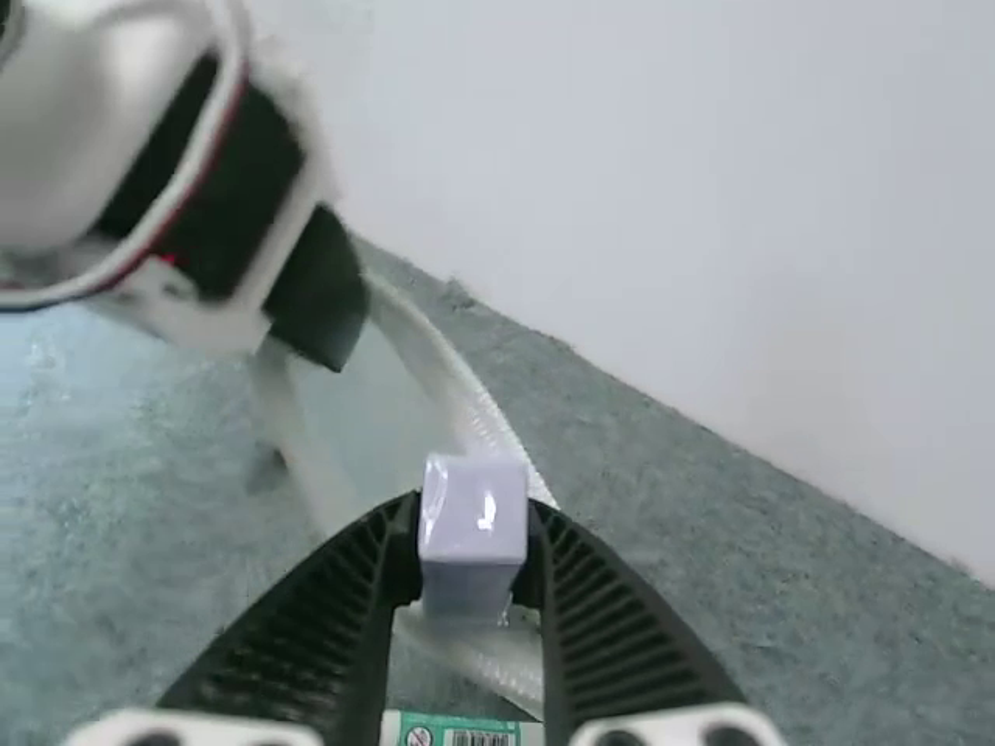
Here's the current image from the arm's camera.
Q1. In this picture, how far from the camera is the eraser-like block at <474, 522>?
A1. Approx. 11 centimetres.

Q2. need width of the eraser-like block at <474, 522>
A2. Approx. 2 centimetres.

